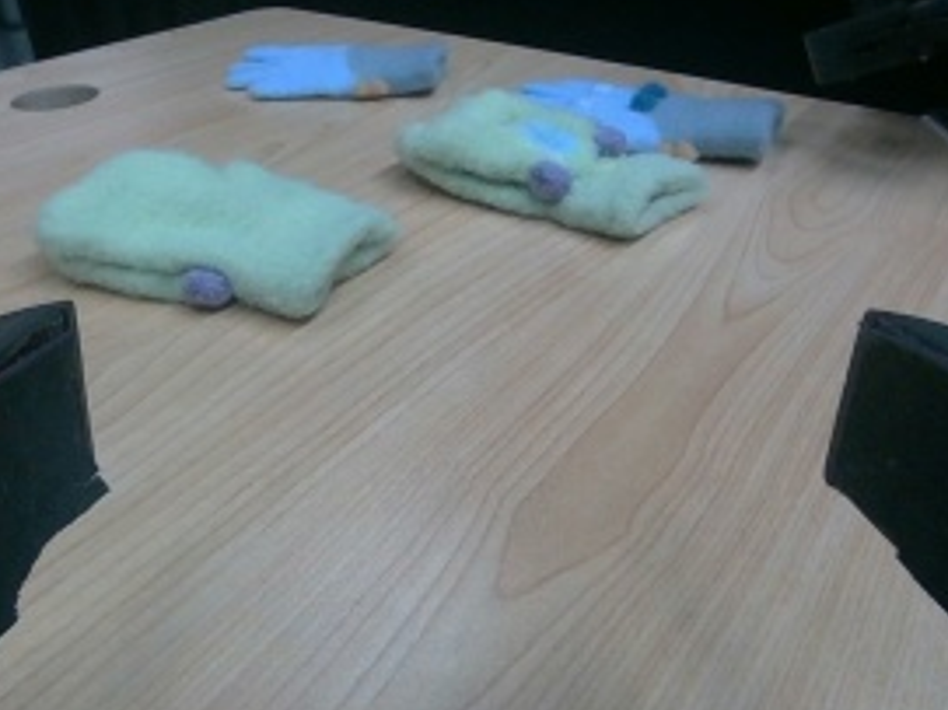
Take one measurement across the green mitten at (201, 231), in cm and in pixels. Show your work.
True size ≈ 11.6 cm
Endpoints: (44, 208), (380, 258)
Apparent size = √((380 − 44)² + (258 − 208)²) = 340 px
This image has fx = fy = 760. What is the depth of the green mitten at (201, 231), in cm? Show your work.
Depth = focal length × true size / apparent size = 760 × 11.6 / 340 = 25.9 cm
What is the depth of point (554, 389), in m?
0.208
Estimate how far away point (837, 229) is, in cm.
28.4
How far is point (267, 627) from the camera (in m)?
0.148
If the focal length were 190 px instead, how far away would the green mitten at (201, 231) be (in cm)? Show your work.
Depth = focal length × true size / apparent size = 190 × 11.6 / 340 = 6.5 cm
